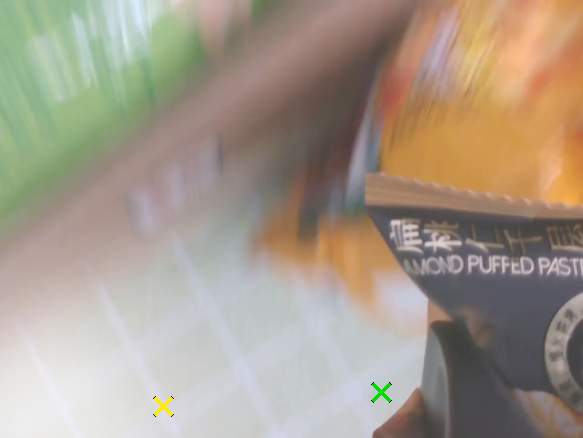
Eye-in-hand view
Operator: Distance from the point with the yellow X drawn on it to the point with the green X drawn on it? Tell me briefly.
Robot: Somewhere around 12.4cm.
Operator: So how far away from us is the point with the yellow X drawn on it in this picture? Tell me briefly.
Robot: 31.8cm, roughly.
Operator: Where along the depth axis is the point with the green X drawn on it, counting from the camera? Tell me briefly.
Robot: Around 31.2cm.
